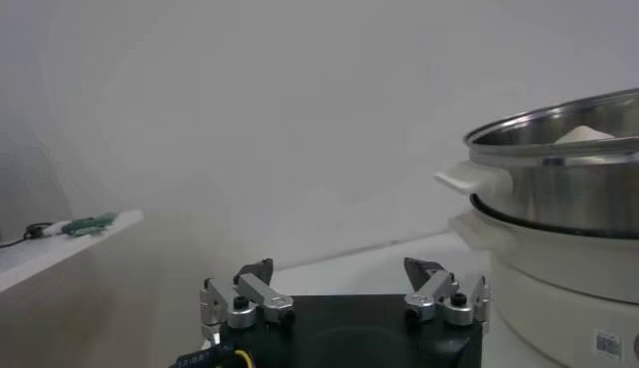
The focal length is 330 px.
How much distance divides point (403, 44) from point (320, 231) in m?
0.39

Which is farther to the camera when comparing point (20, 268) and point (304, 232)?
point (304, 232)

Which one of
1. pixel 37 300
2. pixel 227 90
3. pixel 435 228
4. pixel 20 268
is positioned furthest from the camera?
pixel 37 300

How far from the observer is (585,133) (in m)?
0.37

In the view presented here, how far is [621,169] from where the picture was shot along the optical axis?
22.3 cm

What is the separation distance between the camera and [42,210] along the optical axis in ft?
2.29

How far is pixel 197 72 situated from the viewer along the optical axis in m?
0.62

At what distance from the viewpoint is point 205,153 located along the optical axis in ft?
2.16

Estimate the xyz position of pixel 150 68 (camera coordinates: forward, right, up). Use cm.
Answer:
(62.2, -32.2, 22.9)

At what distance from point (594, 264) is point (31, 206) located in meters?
0.94

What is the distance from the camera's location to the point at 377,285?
0.55 m

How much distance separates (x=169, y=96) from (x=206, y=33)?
13.8cm

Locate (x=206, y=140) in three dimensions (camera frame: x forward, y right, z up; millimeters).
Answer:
(652, -225, 97)

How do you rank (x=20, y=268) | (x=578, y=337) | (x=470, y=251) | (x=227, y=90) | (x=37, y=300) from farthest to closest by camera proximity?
(x=37, y=300), (x=227, y=90), (x=470, y=251), (x=20, y=268), (x=578, y=337)

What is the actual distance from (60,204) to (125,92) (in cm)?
28.7

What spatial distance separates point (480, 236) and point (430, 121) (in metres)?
0.36

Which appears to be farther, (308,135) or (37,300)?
(37,300)

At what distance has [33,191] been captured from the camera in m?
0.69

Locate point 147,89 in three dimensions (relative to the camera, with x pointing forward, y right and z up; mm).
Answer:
(631, -332, 192)

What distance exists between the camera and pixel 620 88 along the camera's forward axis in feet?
1.96

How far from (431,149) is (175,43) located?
526 mm

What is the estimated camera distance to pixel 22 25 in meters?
0.61

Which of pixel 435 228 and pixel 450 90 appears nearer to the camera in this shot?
pixel 450 90
